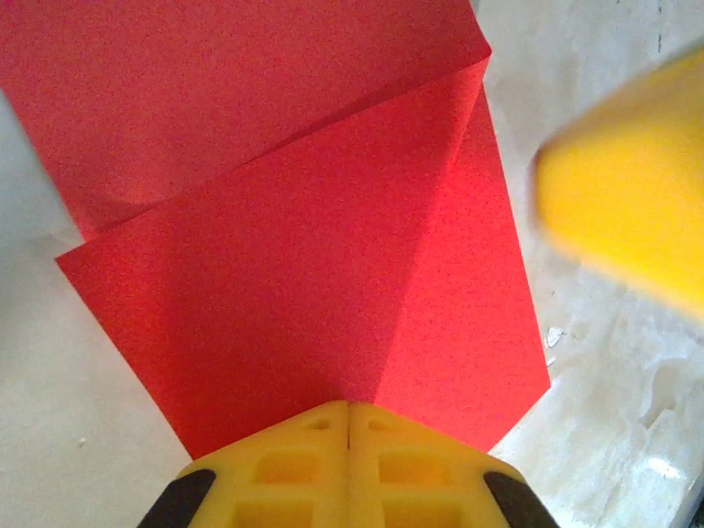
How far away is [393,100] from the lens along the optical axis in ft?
0.31

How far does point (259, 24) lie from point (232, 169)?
0.03 meters

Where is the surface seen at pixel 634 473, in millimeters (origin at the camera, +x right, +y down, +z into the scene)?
(123, 87, 182)

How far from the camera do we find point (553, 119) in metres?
0.13

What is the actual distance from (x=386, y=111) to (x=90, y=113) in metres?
0.06

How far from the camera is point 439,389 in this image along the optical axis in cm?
11.0

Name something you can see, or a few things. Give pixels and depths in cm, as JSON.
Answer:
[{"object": "paper", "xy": [276, 265], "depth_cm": 8.3}]

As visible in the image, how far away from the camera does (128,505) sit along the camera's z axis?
0.07 metres

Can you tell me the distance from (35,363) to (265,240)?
0.133 ft

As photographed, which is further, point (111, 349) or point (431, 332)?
point (431, 332)

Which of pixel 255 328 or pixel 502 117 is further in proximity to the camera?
pixel 502 117

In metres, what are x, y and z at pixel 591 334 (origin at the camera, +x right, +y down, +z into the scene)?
(0.087, 0.024, 0.152)

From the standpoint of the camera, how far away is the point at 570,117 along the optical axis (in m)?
0.13

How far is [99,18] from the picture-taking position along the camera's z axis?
0.06 meters

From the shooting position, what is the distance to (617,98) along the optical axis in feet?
0.26

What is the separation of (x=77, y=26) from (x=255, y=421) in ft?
0.23

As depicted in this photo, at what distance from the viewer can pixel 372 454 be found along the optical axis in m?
0.07

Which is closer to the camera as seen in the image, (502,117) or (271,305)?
(271,305)
